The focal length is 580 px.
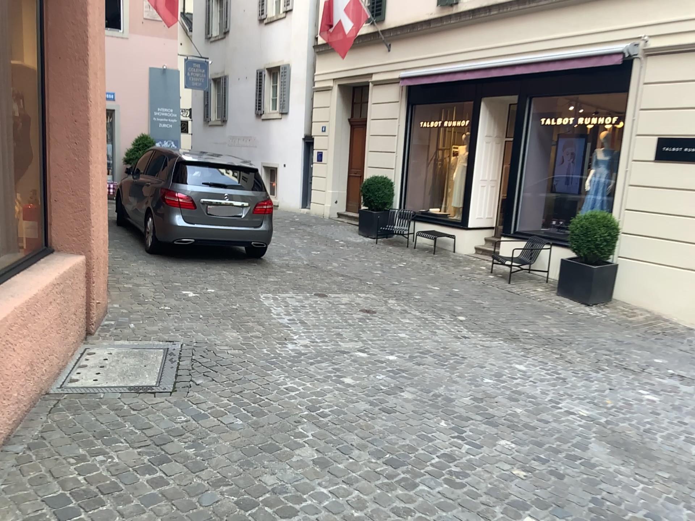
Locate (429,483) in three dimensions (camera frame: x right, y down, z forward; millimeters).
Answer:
(423, 1080, 2824)

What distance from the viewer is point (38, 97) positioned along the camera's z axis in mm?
4250

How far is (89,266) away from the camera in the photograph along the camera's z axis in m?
4.57

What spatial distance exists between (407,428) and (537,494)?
0.83m

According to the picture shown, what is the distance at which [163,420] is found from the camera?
3197 mm

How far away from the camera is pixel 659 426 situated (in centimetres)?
414

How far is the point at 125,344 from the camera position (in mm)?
4418

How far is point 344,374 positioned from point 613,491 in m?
1.90

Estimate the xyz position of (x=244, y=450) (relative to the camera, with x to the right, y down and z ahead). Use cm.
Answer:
(-49, 96, 294)

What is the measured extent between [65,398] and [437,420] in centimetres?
223

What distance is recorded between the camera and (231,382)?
12.6 feet

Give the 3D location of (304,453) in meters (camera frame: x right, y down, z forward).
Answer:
(-0.19, 0.98, 2.96)

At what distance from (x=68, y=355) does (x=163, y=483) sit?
178 centimetres

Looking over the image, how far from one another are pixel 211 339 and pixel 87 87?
2132 millimetres

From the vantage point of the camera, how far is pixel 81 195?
4.42 meters

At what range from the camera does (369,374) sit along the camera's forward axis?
171 inches

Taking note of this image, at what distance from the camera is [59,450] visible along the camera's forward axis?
276 cm
